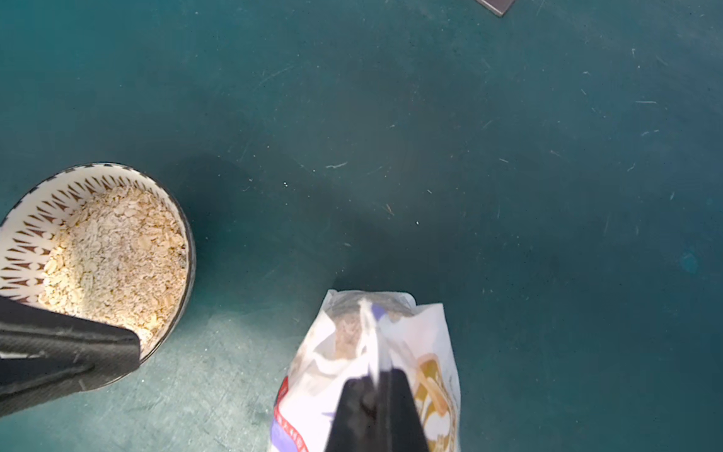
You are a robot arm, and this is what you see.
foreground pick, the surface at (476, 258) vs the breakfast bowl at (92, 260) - the breakfast bowl at (92, 260)
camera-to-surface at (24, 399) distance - 14.5cm
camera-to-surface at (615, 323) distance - 30.1cm
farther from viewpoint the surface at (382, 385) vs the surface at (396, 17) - the surface at (396, 17)
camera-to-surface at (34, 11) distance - 31.6cm
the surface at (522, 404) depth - 29.4cm
